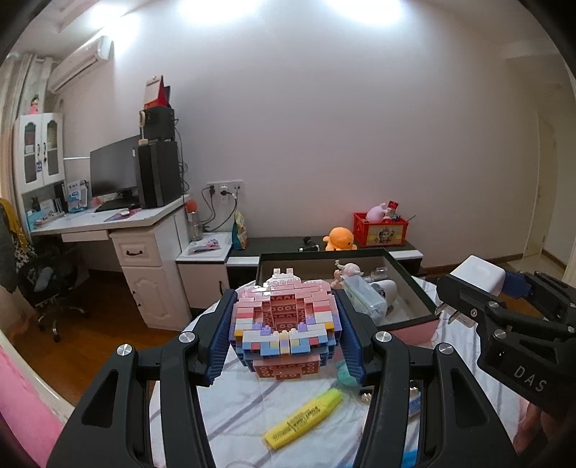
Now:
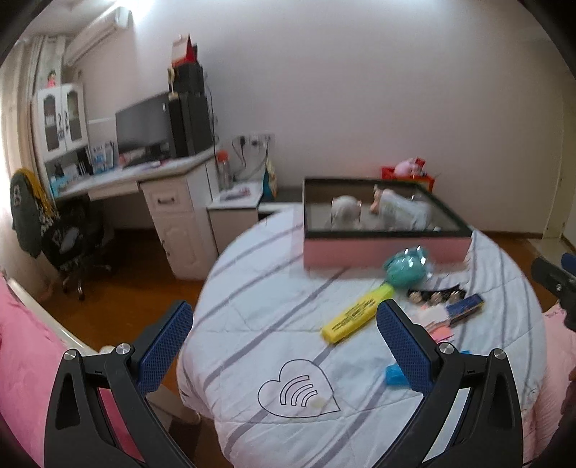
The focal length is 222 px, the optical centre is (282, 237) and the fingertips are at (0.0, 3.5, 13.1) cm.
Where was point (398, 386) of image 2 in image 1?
out of view
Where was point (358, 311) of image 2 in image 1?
[300, 420]
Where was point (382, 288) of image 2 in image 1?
[329, 393]
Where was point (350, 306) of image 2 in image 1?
[294, 413]
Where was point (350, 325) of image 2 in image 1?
[291, 434]
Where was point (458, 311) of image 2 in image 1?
[416, 408]
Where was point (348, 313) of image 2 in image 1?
[290, 422]
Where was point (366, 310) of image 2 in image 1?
[309, 419]
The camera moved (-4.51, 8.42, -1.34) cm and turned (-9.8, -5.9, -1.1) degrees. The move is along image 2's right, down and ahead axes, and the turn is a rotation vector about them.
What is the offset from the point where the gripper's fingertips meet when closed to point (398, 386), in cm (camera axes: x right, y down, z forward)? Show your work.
Match in image 1: out of view, so can't triangulate
Depth: about 14.6 cm
Right of the camera: about 10.4 cm
Down from the camera: about 13.4 cm
From the fingertips = (right, down, depth) - fingertips = (10.4, 13.4, 14.6) - (0.0, 3.5, 13.1) = (10.4, 9.9, 1.5) cm
Between the fingers? no
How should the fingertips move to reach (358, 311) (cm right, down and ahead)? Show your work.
Match in image 1: (300, 420)
Lens distortion: too large to triangulate
Depth: about 21.7 cm
Right of the camera: about 8.0 cm
Down from the camera: about 7.9 cm
From the fingertips = (right, down, depth) - fingertips = (8.0, 7.9, 21.7) - (0.0, 3.5, 13.1) = (8.0, 4.4, 8.6) cm
Between the fingers? no
